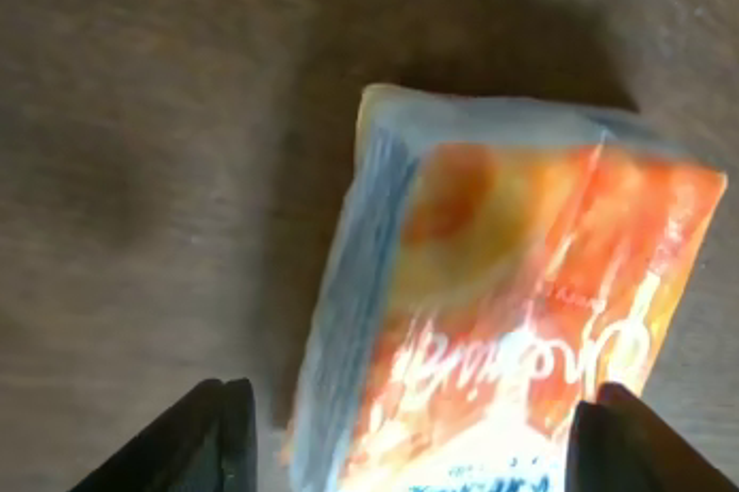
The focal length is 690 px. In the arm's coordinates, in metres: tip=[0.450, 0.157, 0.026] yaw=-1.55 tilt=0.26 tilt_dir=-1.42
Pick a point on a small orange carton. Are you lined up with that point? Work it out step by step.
Small orange carton: pixel (527, 318)
Spot straight below the gripper: (399, 416)
Offset right in the image ≈ 0.019 m
Offset up in the image ≈ 0.012 m
Image right, in the arm's axes = (cos(yaw), sin(yaw)) = (cos(-1.55), sin(-1.55)) = (0.021, -1.000)
Image up, in the arm's axes = (-sin(yaw), cos(yaw)) = (1.000, 0.021)
Move = offset right · image right + offset up · image up = 0.019 · (0.021, -1.000) + 0.012 · (1.000, 0.021) = (0.012, -0.019) m
Goal = tip + move = (0.450, 0.157) + (0.012, -0.019) = (0.462, 0.138) m
Length of the move = √(0.012² + (-0.019)²) = 0.022 m
Lined up (within 0.02 m)? 0.022 ≥ 0.02, so no
